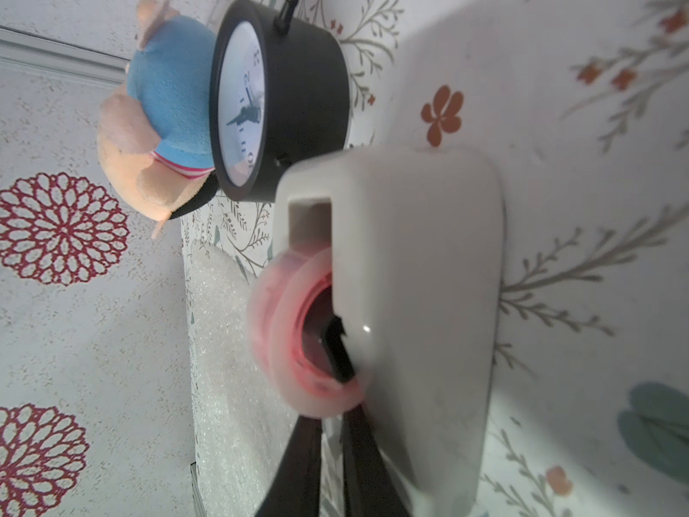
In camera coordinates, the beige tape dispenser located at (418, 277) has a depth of 7.1 cm.
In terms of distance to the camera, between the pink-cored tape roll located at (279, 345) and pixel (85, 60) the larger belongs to pixel (85, 60).
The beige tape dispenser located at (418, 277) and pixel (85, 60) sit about 60.2 cm from each other.
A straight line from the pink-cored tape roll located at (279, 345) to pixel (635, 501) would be 9.1 cm long.
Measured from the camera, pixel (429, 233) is 7.1 cm away.
